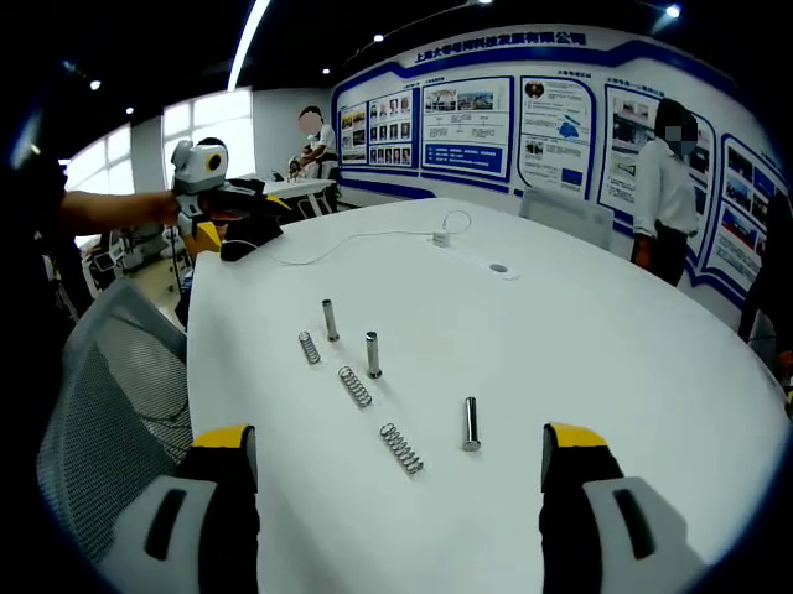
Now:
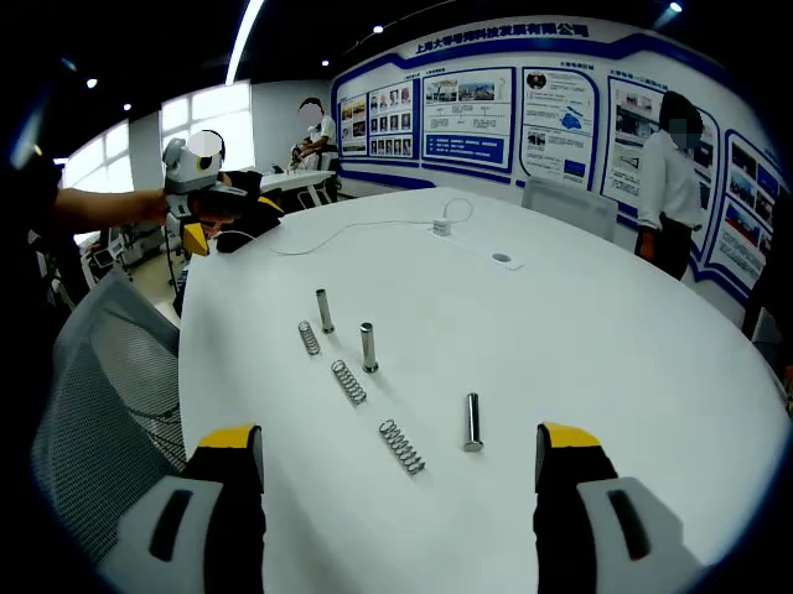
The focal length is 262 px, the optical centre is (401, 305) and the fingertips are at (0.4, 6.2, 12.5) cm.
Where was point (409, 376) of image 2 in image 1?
[410, 381]
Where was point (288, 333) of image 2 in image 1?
[289, 342]
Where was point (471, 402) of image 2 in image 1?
[469, 406]
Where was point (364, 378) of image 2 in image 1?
[369, 383]
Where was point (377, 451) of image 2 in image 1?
[377, 452]
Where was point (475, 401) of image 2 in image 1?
[473, 405]
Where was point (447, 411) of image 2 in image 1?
[446, 414]
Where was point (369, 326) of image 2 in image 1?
[374, 334]
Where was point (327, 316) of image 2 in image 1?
[333, 325]
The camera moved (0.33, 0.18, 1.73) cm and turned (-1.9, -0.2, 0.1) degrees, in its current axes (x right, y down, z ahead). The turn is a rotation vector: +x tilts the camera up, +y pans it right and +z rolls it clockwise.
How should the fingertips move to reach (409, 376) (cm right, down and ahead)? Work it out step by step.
In image 1: (410, 381)
Lens distortion: small
Corrected for the turn = (410, 381) rotated by (1.9, 0.2, -0.1) degrees = (411, 372)
Disparity in y = 372 - 376 = -4 px, too small to triangulate
Depth by eye ~ 26.4 cm
Right of the camera ~ 0.9 cm
Down from the camera ~ 7.4 cm
From the fingertips = (right, down, depth) - fingertips = (0.9, 7.4, 26.4) - (0.4, 6.2, 12.5) = (0.5, 1.2, 13.9) cm
Between the fingers? no
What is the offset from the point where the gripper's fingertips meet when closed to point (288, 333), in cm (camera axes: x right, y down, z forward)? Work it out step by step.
In image 1: (289, 342)
Lens distortion: small
Corrected for the turn = (289, 342) rotated by (1.9, 0.2, -0.1) degrees = (291, 333)
Disparity in x = 291 - 288 = 3 px, too small to triangulate
Depth by eye ~ 31.7 cm
Right of the camera ~ -14.7 cm
Down from the camera ~ 3.6 cm
From the fingertips = (right, down, depth) - fingertips = (-14.7, 3.6, 31.7) - (0.4, 6.2, 12.5) = (-15.1, -2.6, 19.2) cm
Between the fingers? no
